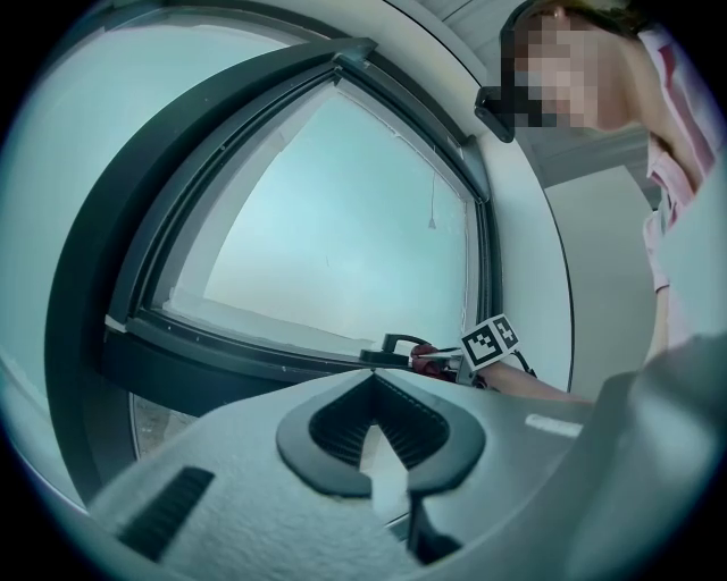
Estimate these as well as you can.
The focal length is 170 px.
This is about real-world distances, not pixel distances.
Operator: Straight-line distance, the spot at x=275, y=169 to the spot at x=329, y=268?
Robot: They're about 22.2 cm apart.
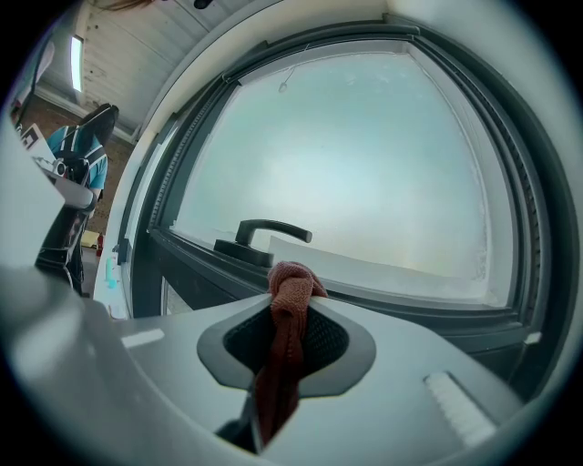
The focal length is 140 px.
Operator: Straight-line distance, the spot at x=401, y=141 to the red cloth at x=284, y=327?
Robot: They're about 29.5 cm apart.
